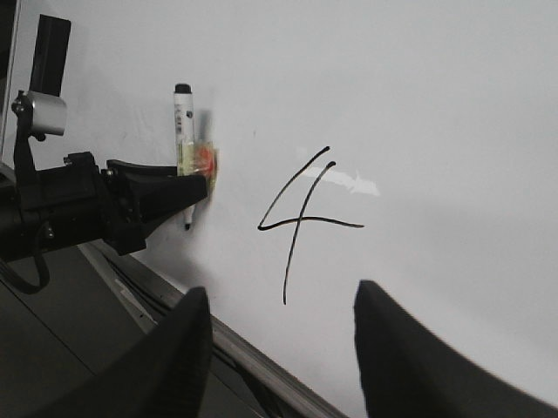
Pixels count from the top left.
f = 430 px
### Tell me how far into the scene point (489, 266) sits, measured from the camera. Reply in plain English.
Roughly 23.6 cm.

### Tell me how far into the scene point (249, 22) sits, measured from the camera. Reply in plain English.
Roughly 37.3 cm.

### Tell me how far into the scene point (204, 250) sits, measured from the camera. Reply in plain English.
Roughly 40.6 cm.

